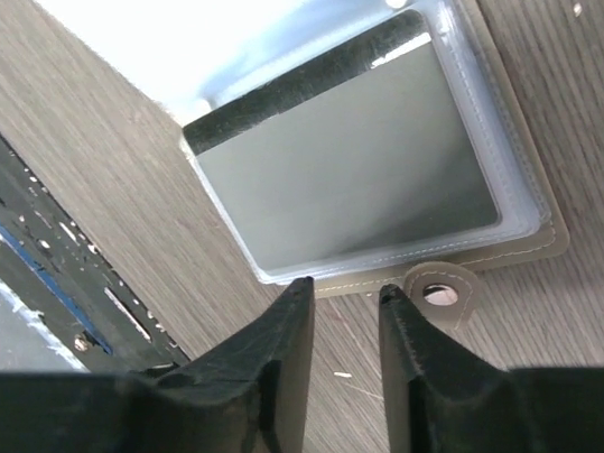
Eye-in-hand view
Ranking pixel (14, 276) and pixel (395, 125) by distance from the camera, which comes out farther?
Answer:
pixel (14, 276)
Ranking pixel (365, 58) and pixel (172, 62) by distance from the camera, which comes out farther?
Answer:
pixel (172, 62)
Ranking the grey credit card at pixel (355, 172) and pixel (275, 339) by distance from the camera, which comes out farther?
Answer:
grey credit card at pixel (355, 172)
Ranking pixel (112, 33) and pixel (5, 174) by distance from the camera, which comes out farther?
Answer:
pixel (5, 174)
How far is the grey credit card at pixel (355, 172) located from pixel (275, 339)? I need it in cm. Leave out the unit.
Answer:
5.2
Straight-line distance, pixel (395, 125) to pixel (172, 62)? I need it in cm. Leave out the unit.
Answer:
6.8
